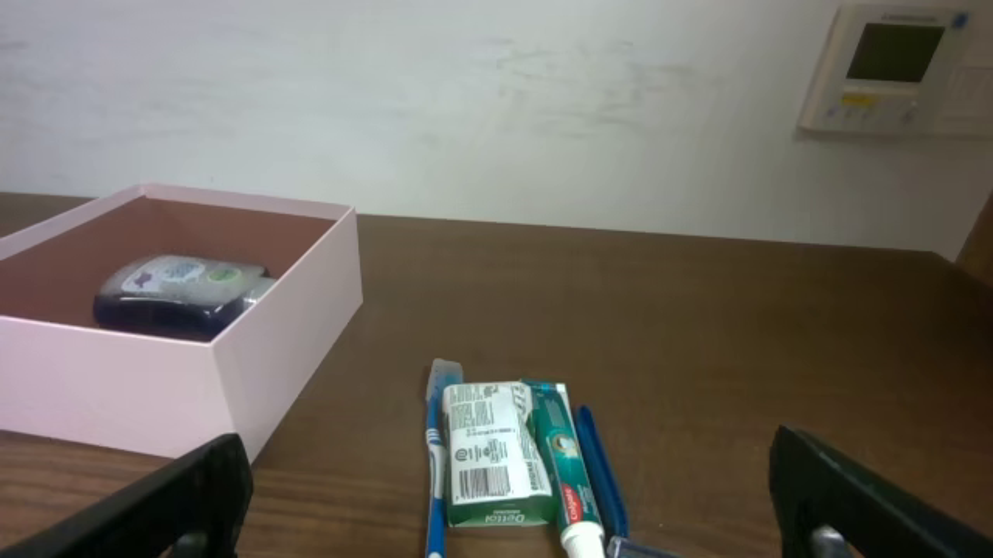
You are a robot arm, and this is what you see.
Prompt: If I flick the wall thermostat sideways toward whichever left-or-right border of the image is farthest, does it go right or left?
Response: left

Prompt: If the two were slid sideways, each keeping its distance from the camera, until they overlapped in the picture, which of the wall thermostat or the green packet at (x=498, y=490) would be partly hidden?
Response: the wall thermostat

Prompt: Is the sign of range_to(the green packet at (x=498, y=490)) minus range_to(the wall thermostat) positive or negative?
Response: negative

Prompt: Rotating the image by a full turn, which half holds the wall thermostat, right or left?
Response: right

